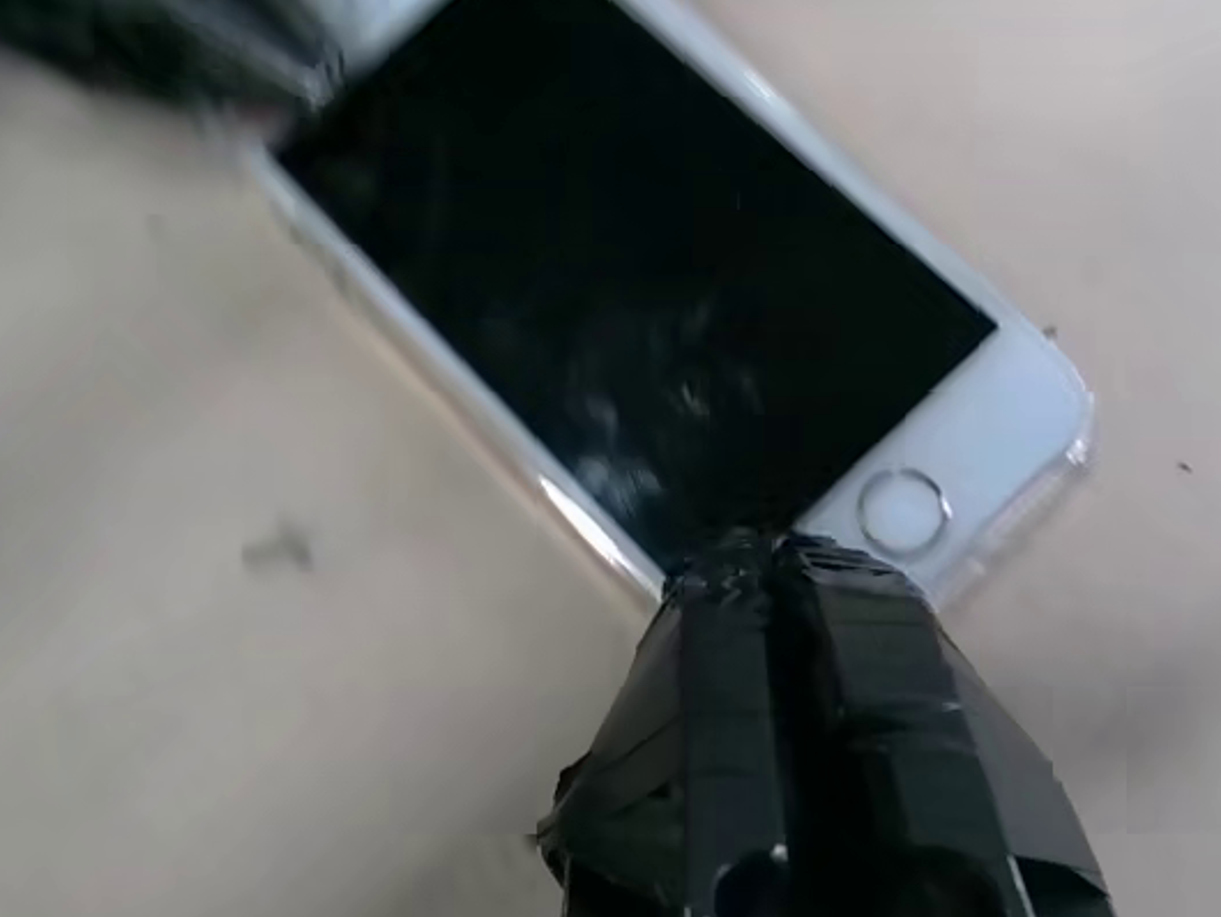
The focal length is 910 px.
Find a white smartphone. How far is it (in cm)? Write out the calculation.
Position in the image: (701, 330)
Edges: (408, 40), (957, 576)
Apparent span = √((957 − 408)² + (576 − 40)²) = 767 px
True span ≈ 10.1 cm
Depth = focal length × true span / apparent span = 910 × 10.1 / 767 = 12.0 cm
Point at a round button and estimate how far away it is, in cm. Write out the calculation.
Position in the image: (901, 503)
Edges: (868, 479), (935, 546)
Apparent span = √((935 − 868)² + (546 − 479)²) = 95 px
True span ≈ 1.1 cm
Depth = focal length × true span / apparent span = 910 × 1.1 / 95 = 10.5 cm
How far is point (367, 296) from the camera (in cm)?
11.6
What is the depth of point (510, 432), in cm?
11.1
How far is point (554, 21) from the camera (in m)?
0.124
